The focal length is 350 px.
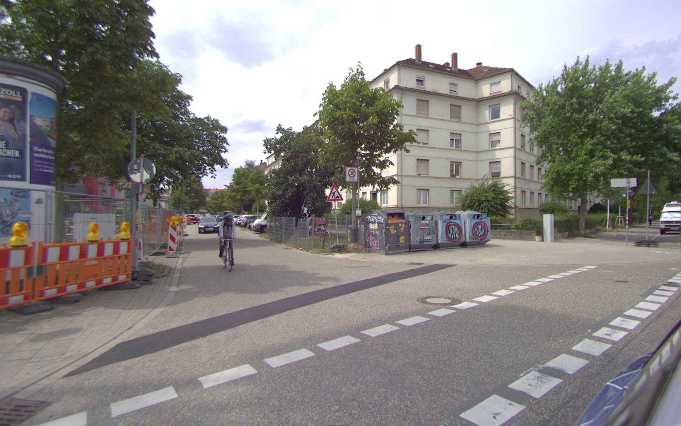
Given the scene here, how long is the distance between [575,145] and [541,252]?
43.0 ft

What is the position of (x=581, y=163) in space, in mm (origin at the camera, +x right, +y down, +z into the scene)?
(14253, -2526, 20441)

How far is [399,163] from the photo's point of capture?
3514cm

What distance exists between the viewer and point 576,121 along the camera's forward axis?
2155cm

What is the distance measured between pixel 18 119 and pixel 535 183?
4546cm

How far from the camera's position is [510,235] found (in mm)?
19520

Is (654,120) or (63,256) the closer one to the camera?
(63,256)

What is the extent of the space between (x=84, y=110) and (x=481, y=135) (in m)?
38.3

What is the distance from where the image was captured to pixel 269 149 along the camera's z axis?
23305 millimetres

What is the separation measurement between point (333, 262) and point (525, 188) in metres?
34.2

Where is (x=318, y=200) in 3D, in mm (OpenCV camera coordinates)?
(-1131, -513, 23147)

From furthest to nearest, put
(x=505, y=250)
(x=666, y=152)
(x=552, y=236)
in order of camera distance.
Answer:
1. (x=666, y=152)
2. (x=552, y=236)
3. (x=505, y=250)

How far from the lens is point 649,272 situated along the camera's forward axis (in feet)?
28.8

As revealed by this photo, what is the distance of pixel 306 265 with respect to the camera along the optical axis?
1122 centimetres

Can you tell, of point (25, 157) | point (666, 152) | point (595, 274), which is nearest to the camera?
point (25, 157)

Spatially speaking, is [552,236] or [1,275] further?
[552,236]

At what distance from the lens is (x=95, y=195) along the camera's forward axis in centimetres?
815

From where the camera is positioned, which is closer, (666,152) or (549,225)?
(549,225)

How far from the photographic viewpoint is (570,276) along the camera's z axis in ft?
27.1

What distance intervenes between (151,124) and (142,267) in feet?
36.5

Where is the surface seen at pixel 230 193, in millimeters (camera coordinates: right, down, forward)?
(-14972, -2083, 50046)

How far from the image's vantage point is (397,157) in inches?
1384

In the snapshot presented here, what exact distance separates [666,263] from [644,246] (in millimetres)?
6694
